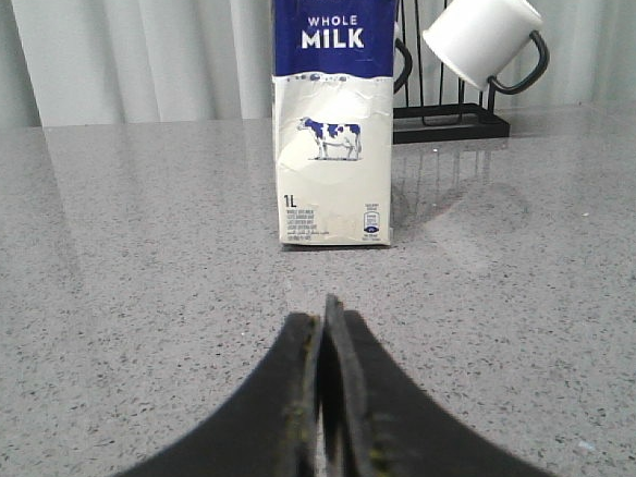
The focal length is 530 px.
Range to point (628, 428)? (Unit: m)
About 0.206m
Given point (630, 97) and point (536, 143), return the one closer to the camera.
Point (536, 143)
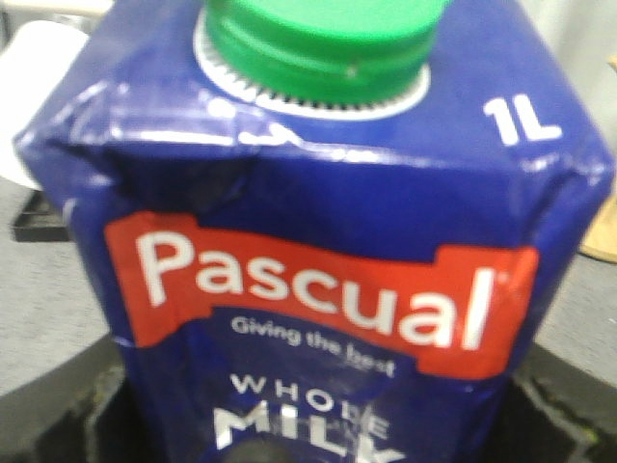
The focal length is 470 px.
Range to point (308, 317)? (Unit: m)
About 0.063m
